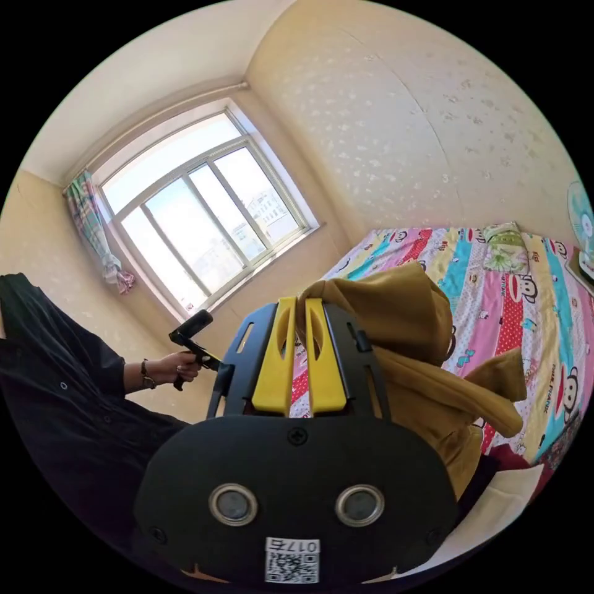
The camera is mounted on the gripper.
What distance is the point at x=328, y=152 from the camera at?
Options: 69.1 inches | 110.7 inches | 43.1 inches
43.1 inches

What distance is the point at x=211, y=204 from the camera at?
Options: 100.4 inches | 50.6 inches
50.6 inches

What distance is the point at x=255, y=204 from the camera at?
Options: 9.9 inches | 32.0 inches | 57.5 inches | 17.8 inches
57.5 inches

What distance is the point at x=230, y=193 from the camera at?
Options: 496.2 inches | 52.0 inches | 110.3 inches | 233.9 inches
52.0 inches

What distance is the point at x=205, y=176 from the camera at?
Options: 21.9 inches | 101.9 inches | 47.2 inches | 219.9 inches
47.2 inches

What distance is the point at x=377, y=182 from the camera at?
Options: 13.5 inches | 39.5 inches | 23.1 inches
39.5 inches

